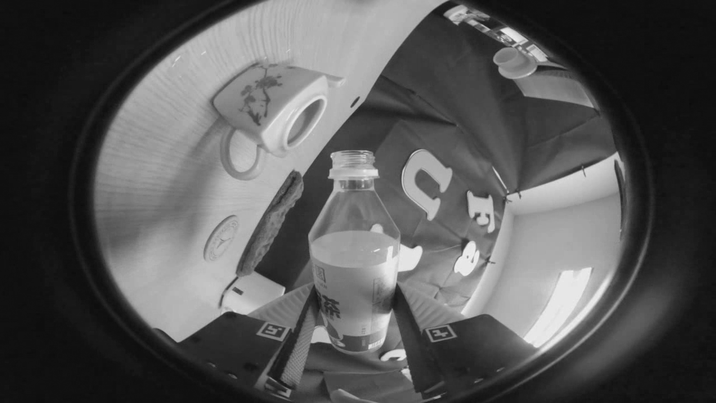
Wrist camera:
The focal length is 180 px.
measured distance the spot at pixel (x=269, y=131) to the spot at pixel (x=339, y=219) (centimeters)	7.1
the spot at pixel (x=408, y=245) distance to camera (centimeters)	80.2
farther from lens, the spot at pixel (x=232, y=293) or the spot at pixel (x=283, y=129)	spot at pixel (x=232, y=293)
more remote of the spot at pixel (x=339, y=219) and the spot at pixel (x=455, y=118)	spot at pixel (x=455, y=118)
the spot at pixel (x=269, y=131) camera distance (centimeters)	6.8
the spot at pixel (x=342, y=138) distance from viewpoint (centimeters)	70.2
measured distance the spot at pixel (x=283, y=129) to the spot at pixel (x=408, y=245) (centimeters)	81.4
